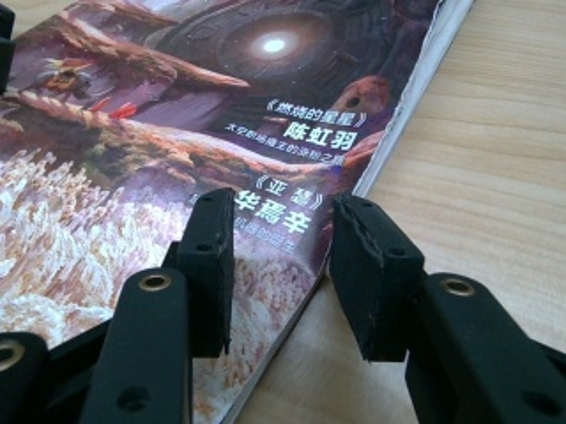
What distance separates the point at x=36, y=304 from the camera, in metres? Around 0.090 metres.
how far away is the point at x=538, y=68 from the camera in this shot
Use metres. Approximately 0.175 metres.
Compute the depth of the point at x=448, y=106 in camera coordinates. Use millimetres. It's roughly 160 millimetres from the lens.
